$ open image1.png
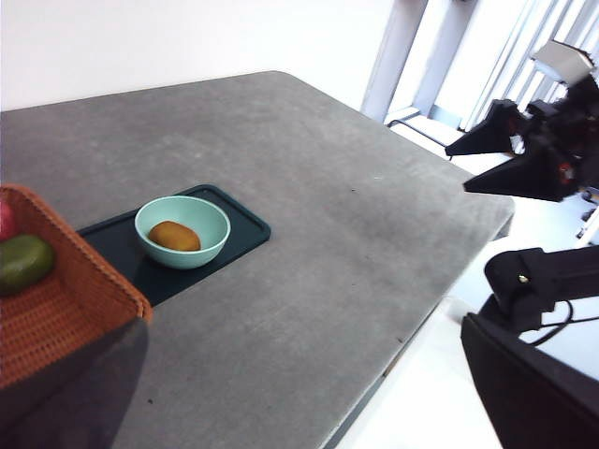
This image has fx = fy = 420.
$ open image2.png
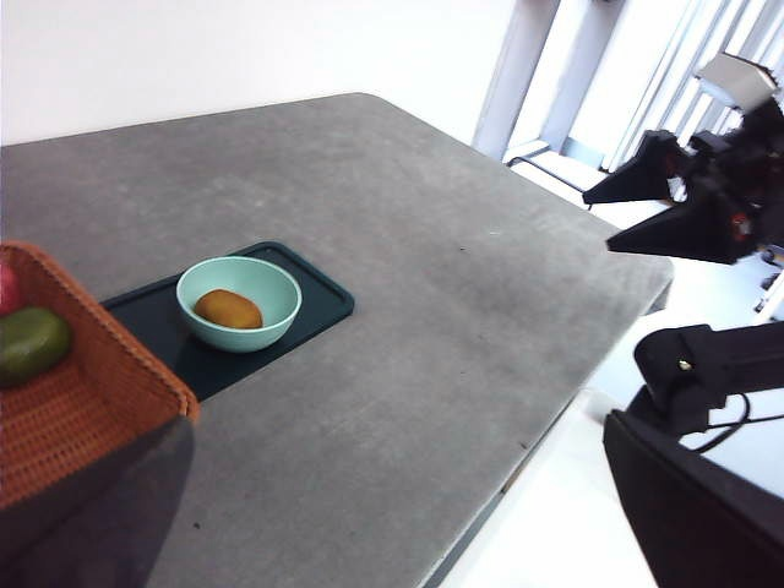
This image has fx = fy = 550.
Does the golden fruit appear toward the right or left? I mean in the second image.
left
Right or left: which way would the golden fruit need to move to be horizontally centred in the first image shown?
right
